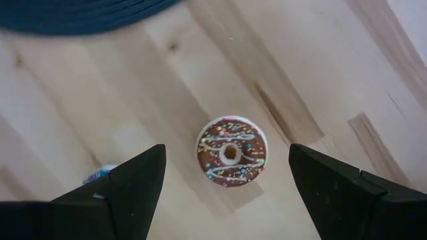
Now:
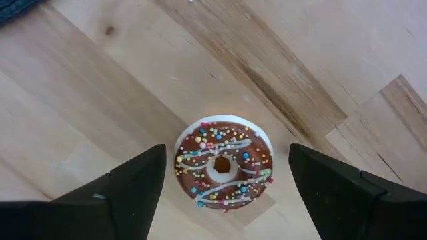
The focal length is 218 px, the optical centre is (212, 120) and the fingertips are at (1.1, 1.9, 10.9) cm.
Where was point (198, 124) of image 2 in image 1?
[221, 118]
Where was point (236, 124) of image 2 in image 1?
[246, 123]
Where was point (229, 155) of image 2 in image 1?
[237, 145]
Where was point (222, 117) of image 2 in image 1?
[237, 117]
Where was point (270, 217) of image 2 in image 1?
[258, 204]
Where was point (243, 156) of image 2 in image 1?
[247, 146]
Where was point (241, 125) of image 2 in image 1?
[249, 124]
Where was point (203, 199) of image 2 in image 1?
[213, 173]
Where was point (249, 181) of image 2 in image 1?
[248, 165]
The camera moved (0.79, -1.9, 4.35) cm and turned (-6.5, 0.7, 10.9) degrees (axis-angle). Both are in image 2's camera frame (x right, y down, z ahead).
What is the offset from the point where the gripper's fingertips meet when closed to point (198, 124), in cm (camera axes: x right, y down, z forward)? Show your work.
Same point in image 1: (221, 118)
Lens distortion: small
Without the rotation = (221, 118) rotated by (6.5, -0.7, -10.9) degrees = (216, 92)
Parallax in y = 92 − 124 = -32 px
Pixels from centre = 92 − 120 = -28 px
Depth = (focal length × move down − pixels from centre × move ahead) / parallax = (218 × (-1.9) − (-28) × 4.35) / (-32) = (-414.2 − (-121.8)) / (-32) = -292.4 / (-32) = 9.1 cm
Right of the camera = (x − centre x) × depth / focal length = (198 − 212) × 9.1 / 218 = -0.6 cm
Down from the camera = (y − centre y) × depth / focal length = (124 − 120) × 9.1 / 218 = 0.2 cm
From the fingertips = (right, down, depth) − fingertips = (-0.6, 0.2, 9.1) − (1.1, 1.9, 10.9) = (-1.7, -1.7, -1.8) cm
Between the fingers? no
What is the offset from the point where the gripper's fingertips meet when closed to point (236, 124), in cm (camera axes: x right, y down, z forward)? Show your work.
Same point in image 1: (246, 123)
Lens distortion: small
Without the rotation = (246, 123) rotated by (6.5, -0.7, -10.9) degrees = (241, 92)
Parallax in y = 92 − 124 = -32 px
Pixels from centre = 92 − 120 = -28 px
Depth = (focal length × move down − pixels from centre × move ahead) / parallax = (218 × (-1.9) − (-28) × 4.35) / (-32) = (-414.2 − (-121.8)) / (-32) = -292.4 / (-32) = 9.1 cm
Right of the camera = (x − centre x) × depth / focal length = (236 − 212) × 9.1 / 218 = 1.0 cm
Down from the camera = (y − centre y) × depth / focal length = (124 − 120) × 9.1 / 218 = 0.2 cm
From the fingertips = (right, down, depth) − fingertips = (1.0, 0.2, 9.1) − (1.1, 1.9, 10.9) = (-0.1, -1.7, -1.8) cm
Between the fingers? no
